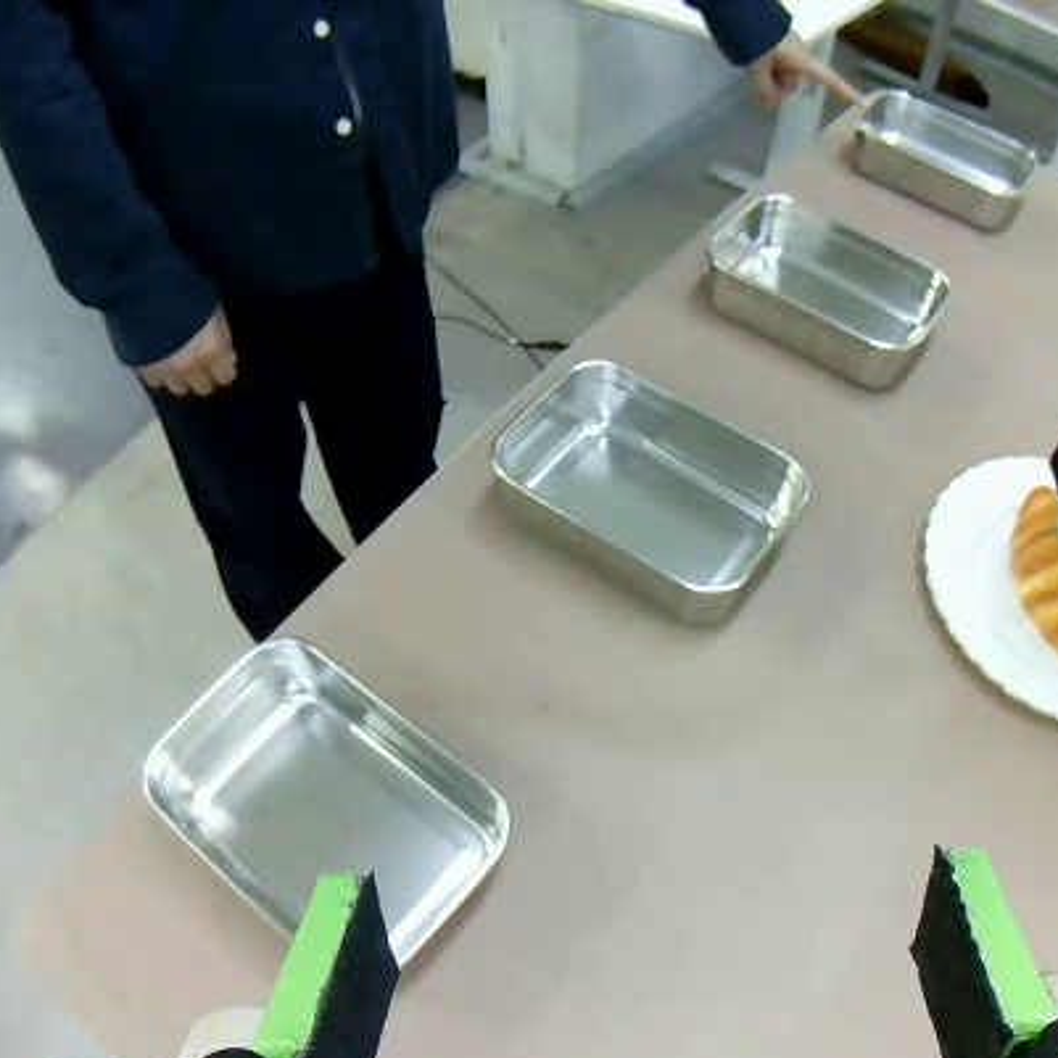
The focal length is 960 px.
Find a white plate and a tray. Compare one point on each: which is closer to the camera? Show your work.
White plate: at (966, 552), depth ≈ 62.0 cm
Tray: at (291, 777), depth ≈ 52.9 cm
Comparison: 52.9 < 62.0
Closer to the camera: tray
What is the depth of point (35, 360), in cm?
198.8
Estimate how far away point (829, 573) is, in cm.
62.3
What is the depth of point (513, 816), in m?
0.536
